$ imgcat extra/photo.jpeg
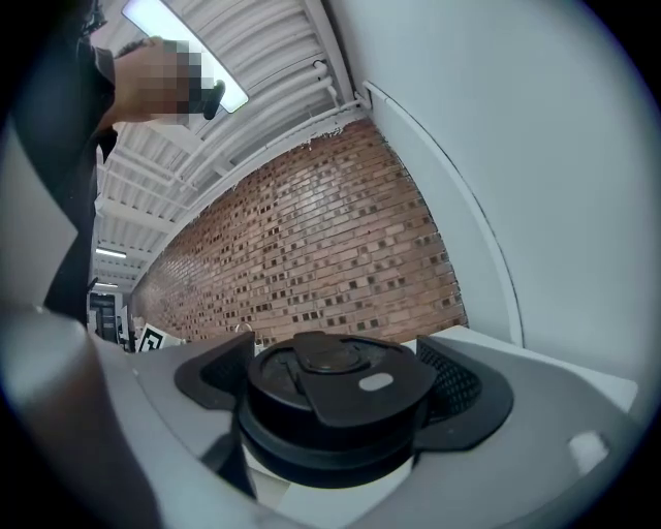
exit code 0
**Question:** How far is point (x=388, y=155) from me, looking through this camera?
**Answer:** Somewhere near 0.972 meters.

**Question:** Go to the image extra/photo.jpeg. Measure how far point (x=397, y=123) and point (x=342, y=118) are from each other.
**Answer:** About 0.789 meters.

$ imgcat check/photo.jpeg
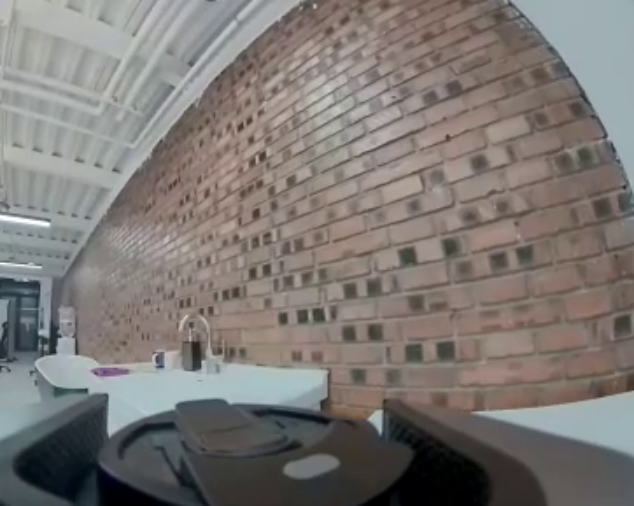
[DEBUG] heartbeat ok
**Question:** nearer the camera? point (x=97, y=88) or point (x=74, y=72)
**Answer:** Point (x=74, y=72) is the nearer one.

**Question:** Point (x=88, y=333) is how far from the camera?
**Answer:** I'd say 2.509 meters.

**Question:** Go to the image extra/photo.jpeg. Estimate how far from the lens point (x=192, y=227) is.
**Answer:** Its depth is about 1.653 meters.

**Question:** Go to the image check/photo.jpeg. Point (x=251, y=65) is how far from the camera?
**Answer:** Depth: 1.225 meters.

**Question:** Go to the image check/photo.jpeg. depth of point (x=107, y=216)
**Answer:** Point (x=107, y=216) sits about 2.480 meters away.

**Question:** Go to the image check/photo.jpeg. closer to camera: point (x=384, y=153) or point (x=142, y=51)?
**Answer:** Should be point (x=384, y=153).

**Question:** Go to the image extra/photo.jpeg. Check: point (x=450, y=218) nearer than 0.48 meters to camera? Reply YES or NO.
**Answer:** NO

